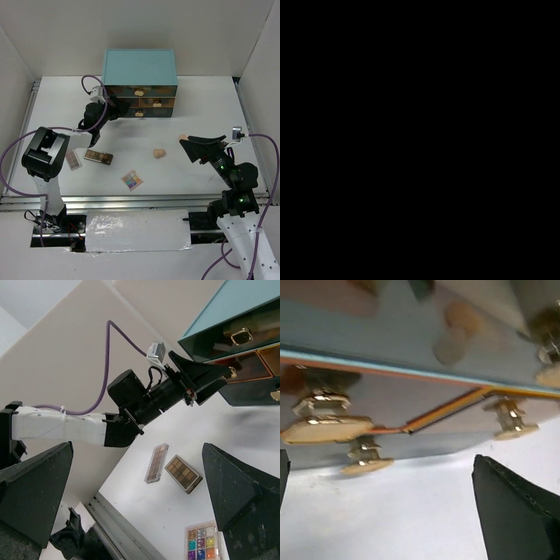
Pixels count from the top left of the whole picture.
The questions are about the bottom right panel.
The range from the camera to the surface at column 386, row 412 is 195 mm.
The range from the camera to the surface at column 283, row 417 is 153 mm.
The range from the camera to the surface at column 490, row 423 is 291 mm.
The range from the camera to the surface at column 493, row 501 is 122 mm.
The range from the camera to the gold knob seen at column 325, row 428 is 147 mm.
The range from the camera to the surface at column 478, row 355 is 156 mm.
